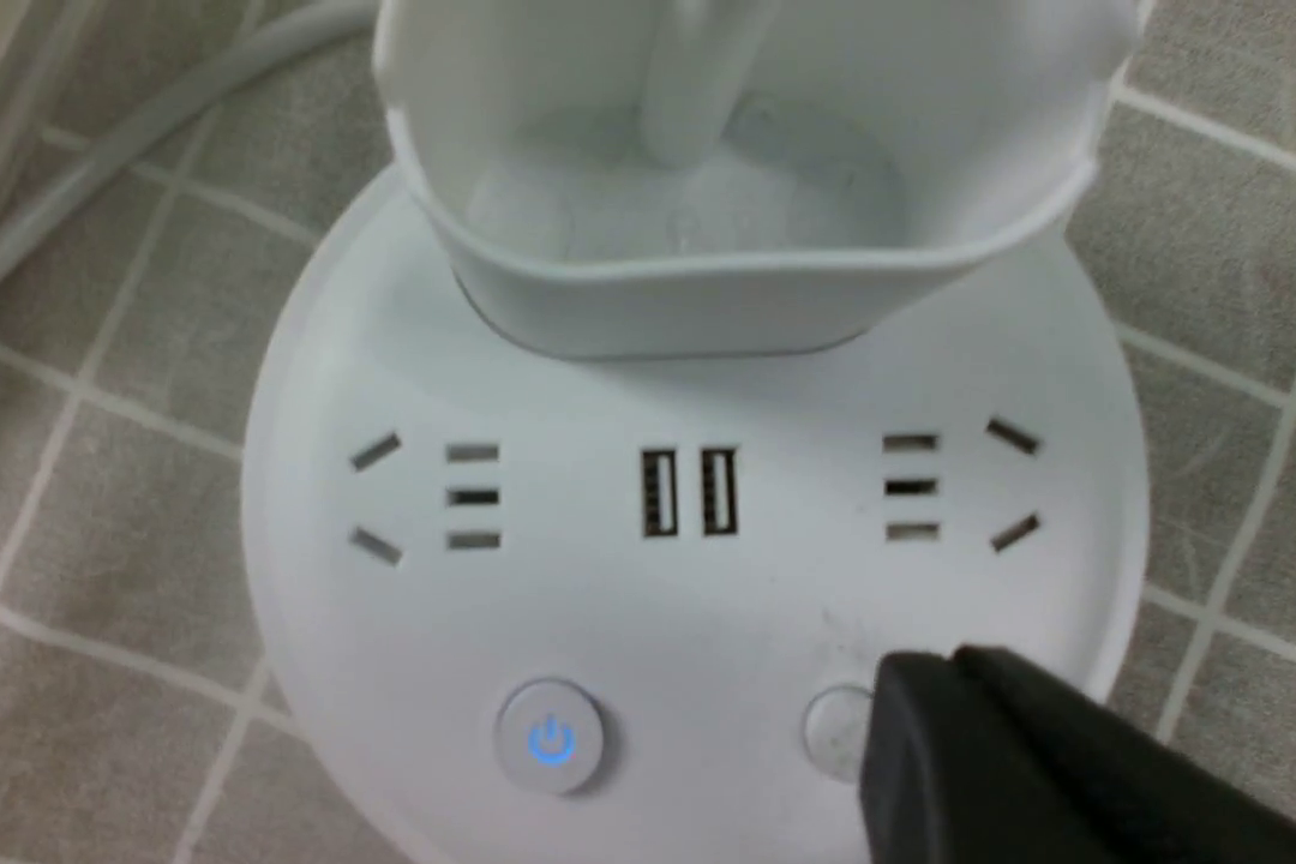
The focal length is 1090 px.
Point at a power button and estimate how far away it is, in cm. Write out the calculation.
Pixel: (552, 721)
Endpoints: (549, 681), (549, 793)
Apparent size = 793 - 681 = 112 px
Actual size ≈ 1.6 cm
Distance = focal length · actual size / apparent size = 1090 · 1.6 / 112 = 15.6 cm
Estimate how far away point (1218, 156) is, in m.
0.19
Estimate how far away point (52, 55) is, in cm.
18.2
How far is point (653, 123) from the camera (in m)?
0.15
